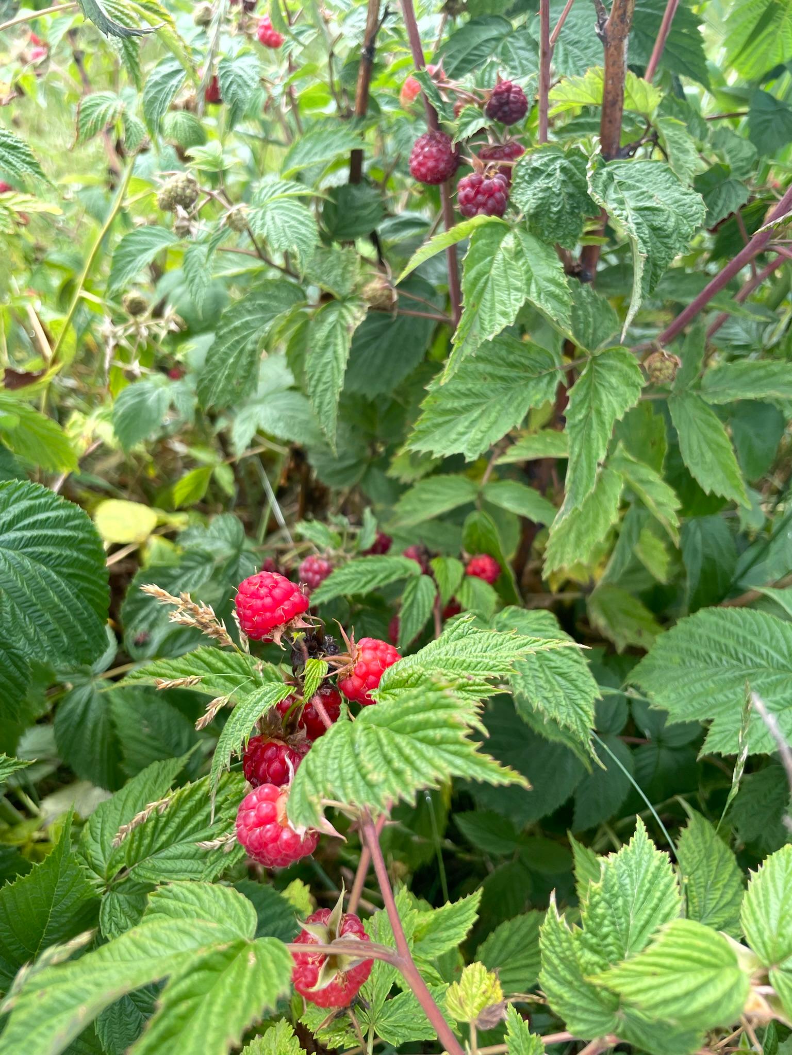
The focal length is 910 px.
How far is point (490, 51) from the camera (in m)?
0.342
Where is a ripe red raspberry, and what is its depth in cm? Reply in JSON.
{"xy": [318, 960], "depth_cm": 20.6}
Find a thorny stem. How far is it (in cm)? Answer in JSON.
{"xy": [92, 257], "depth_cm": 44.3}
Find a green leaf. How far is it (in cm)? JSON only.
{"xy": [392, 754], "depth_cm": 18.0}
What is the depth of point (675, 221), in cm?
26.8
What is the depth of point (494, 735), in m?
0.377
